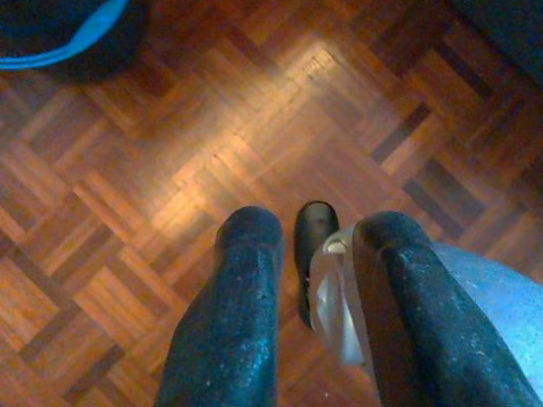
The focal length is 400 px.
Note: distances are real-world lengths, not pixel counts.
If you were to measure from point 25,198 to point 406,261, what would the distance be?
2.326ft

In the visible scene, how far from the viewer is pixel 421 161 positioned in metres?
0.626

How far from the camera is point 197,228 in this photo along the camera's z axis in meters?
0.636

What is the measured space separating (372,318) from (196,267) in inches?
22.57

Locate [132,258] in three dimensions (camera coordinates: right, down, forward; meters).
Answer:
(-0.222, 0.088, 0.638)

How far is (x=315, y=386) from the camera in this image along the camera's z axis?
62.1 centimetres

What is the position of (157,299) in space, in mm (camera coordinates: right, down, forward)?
(-182, 153, 635)

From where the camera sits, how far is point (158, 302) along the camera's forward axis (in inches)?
25.01

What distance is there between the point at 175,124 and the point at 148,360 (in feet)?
1.240

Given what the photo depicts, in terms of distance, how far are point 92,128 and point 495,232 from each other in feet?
2.195

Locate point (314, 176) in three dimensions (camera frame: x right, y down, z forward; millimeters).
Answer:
(69, -42, 631)

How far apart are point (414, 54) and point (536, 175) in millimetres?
280

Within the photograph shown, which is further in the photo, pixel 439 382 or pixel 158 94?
pixel 158 94

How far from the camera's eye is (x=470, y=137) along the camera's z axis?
62.4 centimetres

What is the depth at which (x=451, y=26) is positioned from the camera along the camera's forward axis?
2.047 feet

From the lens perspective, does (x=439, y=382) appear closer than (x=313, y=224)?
Yes

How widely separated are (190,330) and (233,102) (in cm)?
60.2

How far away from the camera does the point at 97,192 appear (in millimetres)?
641

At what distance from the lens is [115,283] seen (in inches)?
25.09

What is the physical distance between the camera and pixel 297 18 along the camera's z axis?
63.4cm
